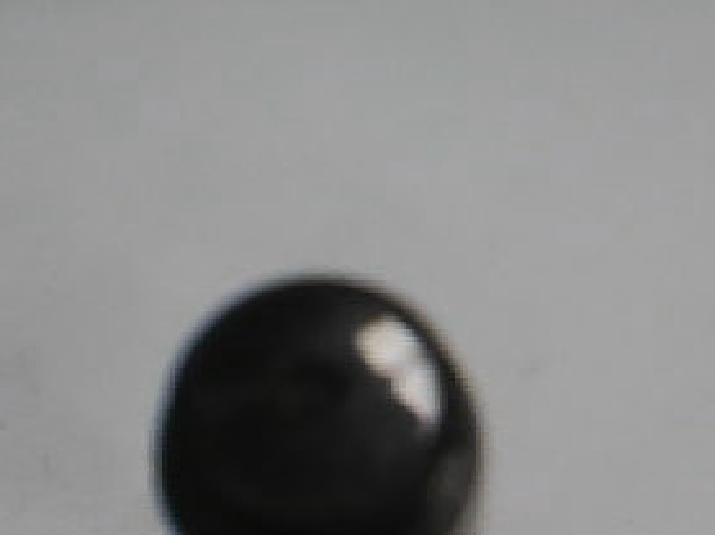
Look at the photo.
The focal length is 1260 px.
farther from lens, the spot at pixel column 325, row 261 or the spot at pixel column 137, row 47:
the spot at pixel column 137, row 47
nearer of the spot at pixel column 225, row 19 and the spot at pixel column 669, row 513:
the spot at pixel column 669, row 513
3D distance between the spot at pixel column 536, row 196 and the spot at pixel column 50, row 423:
0.181 metres
